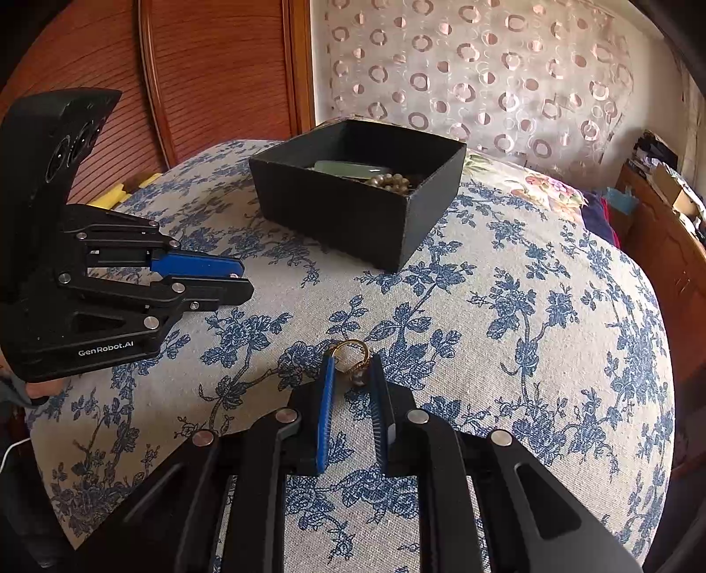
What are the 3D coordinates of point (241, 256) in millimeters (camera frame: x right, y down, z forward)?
(-80, -30, 186)

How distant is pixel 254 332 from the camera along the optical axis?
14.5 centimetres

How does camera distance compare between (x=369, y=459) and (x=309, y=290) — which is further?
(x=309, y=290)

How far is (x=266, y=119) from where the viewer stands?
100.1 centimetres

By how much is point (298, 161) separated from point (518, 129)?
194.9 cm

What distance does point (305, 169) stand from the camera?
150 millimetres

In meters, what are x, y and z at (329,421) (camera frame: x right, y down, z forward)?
(-0.007, 0.043, 0.086)

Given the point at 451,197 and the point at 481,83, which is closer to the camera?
the point at 451,197

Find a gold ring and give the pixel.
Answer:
(351,352)

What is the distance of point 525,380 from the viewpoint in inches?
4.73

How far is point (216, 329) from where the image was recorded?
5.76 inches

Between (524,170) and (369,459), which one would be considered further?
(524,170)

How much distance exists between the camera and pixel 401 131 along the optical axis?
213 millimetres

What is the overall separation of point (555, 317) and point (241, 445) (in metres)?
0.19

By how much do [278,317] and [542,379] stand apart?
0.15m

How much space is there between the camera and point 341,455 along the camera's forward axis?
4.07 inches

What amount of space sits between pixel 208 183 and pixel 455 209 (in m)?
0.28

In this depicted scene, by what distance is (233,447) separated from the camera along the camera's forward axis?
6.7 centimetres
